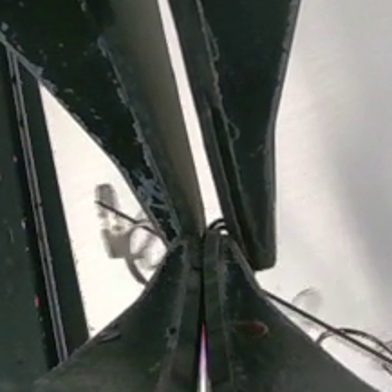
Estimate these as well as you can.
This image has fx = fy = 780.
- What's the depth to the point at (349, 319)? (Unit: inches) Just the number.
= 14.3
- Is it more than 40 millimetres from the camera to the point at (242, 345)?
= yes
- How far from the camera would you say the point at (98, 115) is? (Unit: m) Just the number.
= 0.126
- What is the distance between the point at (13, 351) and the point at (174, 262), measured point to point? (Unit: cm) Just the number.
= 32.9
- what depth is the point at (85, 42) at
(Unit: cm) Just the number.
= 11.4
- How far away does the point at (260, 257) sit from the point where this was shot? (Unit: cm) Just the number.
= 16.1
